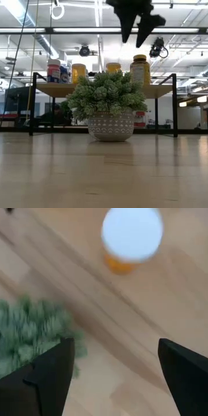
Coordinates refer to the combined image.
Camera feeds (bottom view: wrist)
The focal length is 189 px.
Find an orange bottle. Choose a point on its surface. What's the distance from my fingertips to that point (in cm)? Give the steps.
Where the fingertips would meet: at (118, 345), depth ≈ 10.9 cm
Orange bottle: at (131, 234), depth ≈ 14.1 cm
Ahead = object depth - fingertip depth = 14.1 - 10.9 = 3.2 cm
Right of the fingertips ≈ 1.3 cm
Down from the fingertips ≈ -7.8 cm
Total distance = √(ahead² + right² + down²) = √(3.2² + 1.3² + (-7.8)²) = 8.5 cm
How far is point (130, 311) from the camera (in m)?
0.356
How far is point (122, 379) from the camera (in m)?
0.357
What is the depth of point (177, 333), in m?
0.209
